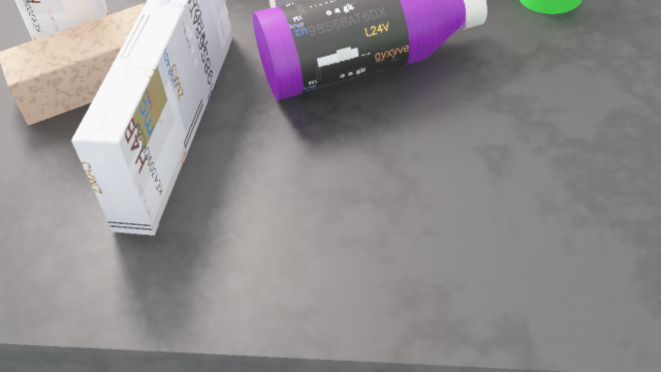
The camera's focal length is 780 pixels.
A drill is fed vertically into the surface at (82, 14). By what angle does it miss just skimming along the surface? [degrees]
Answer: 0
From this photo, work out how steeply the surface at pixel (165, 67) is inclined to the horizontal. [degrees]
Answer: 90
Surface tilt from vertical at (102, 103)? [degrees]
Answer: 90
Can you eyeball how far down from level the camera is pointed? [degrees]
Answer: 48
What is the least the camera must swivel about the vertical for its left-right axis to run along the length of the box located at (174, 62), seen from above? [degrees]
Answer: 81
